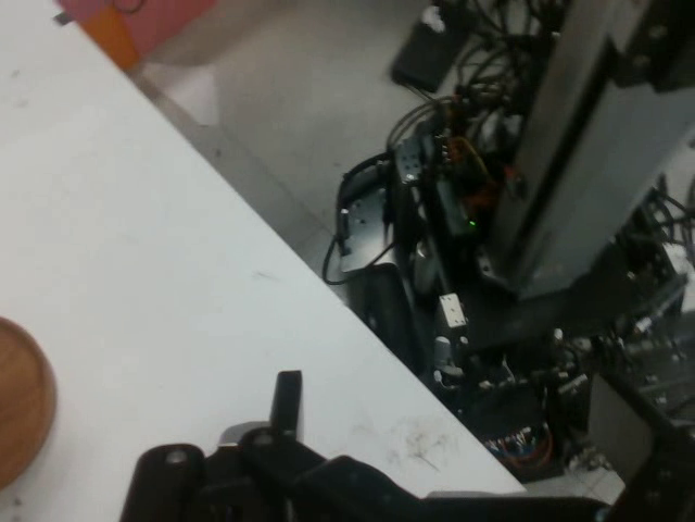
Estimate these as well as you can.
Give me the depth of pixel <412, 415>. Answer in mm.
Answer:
490
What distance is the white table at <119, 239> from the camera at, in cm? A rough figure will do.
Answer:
57
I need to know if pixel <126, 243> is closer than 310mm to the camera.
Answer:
No
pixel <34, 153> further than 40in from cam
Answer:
No
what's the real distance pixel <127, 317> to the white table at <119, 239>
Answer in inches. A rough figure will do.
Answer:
3
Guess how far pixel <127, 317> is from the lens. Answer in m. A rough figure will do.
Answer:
0.54
